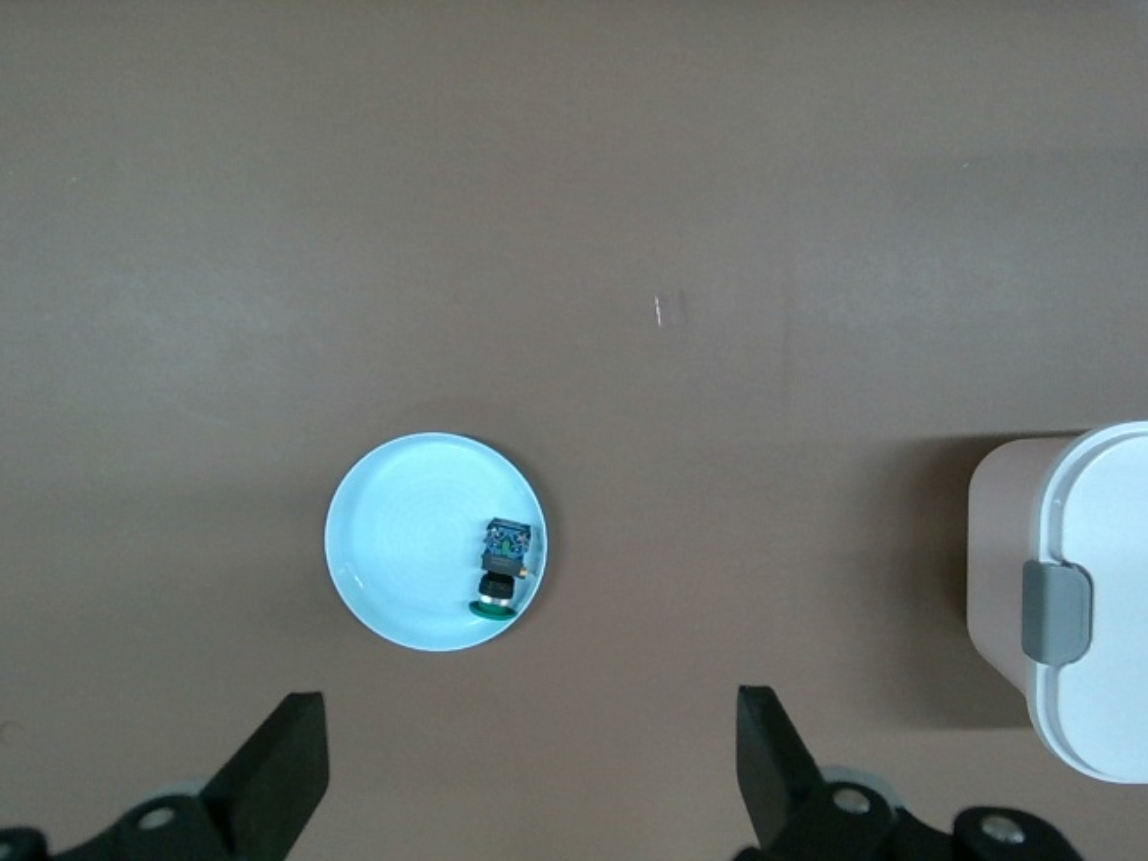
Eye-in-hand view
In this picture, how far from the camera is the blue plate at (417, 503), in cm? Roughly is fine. 59 cm
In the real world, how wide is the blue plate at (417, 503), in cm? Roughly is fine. 18 cm
